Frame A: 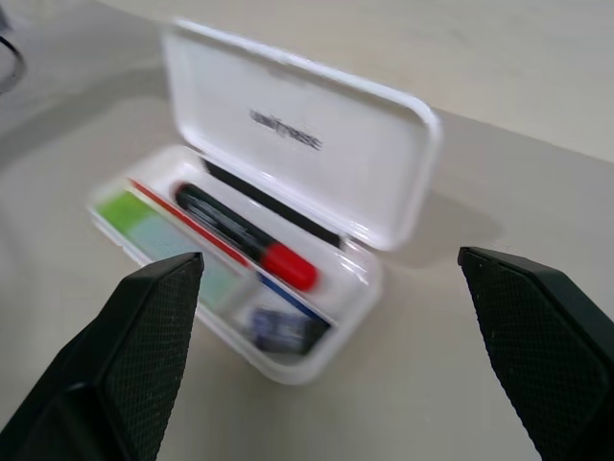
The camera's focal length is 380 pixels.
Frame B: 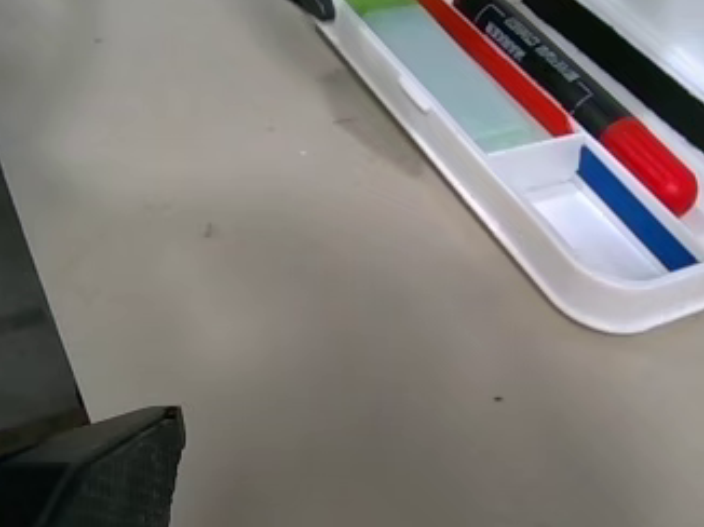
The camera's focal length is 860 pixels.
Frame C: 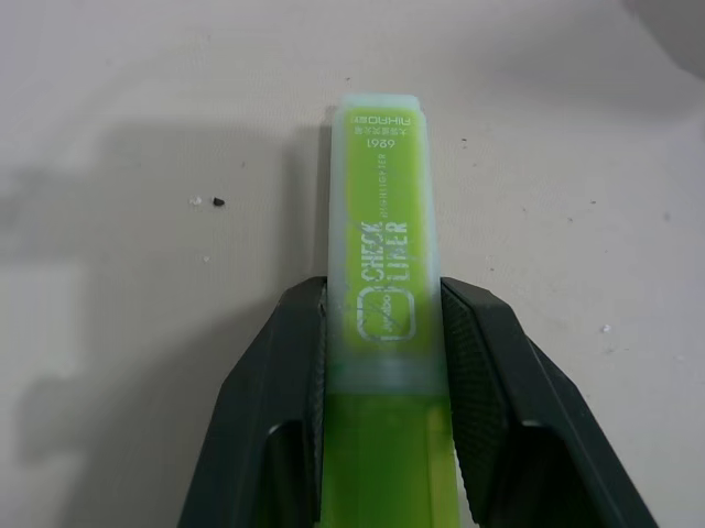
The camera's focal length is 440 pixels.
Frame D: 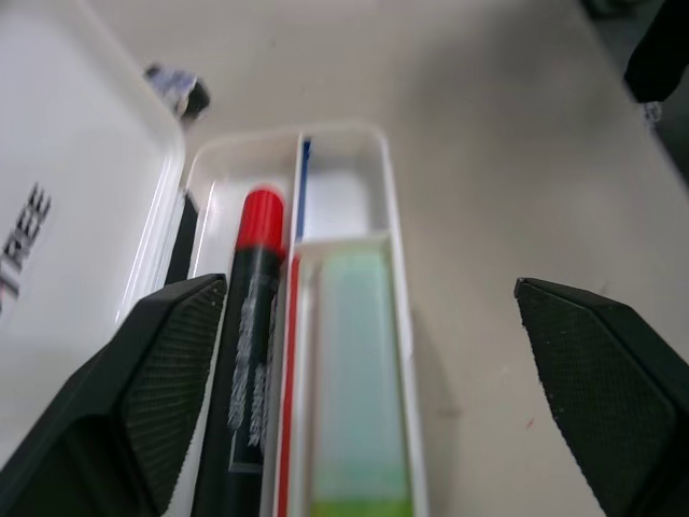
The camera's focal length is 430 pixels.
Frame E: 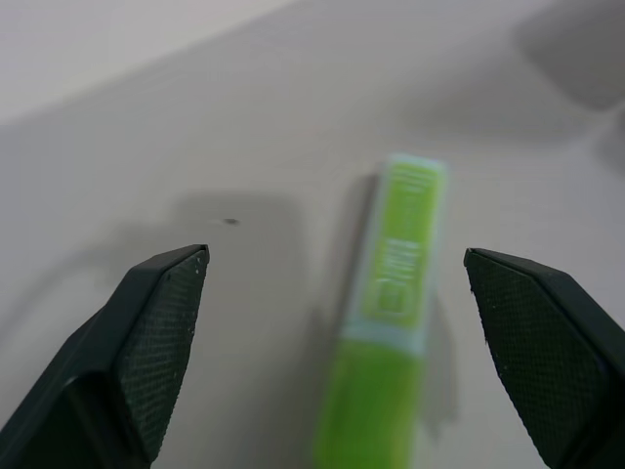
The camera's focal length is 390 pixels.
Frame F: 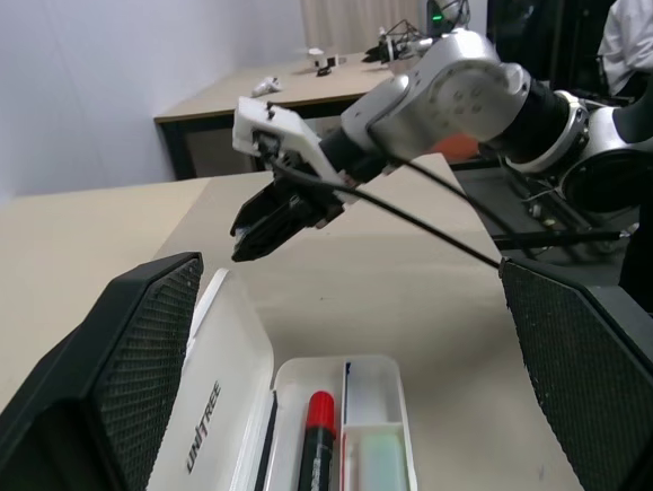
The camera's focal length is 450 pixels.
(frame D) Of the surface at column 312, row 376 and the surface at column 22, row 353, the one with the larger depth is the surface at column 312, row 376.
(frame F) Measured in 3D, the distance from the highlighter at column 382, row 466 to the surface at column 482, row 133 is 229 millimetres.
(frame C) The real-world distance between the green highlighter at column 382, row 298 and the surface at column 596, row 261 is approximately 64 millimetres.
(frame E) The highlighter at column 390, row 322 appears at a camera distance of 111 millimetres.
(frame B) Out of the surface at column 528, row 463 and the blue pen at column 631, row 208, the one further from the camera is the blue pen at column 631, row 208.
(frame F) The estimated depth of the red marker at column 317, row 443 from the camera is 252 millimetres.
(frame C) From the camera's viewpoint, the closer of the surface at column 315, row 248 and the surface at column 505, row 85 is the surface at column 315, row 248.
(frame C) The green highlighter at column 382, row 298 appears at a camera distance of 92 millimetres.
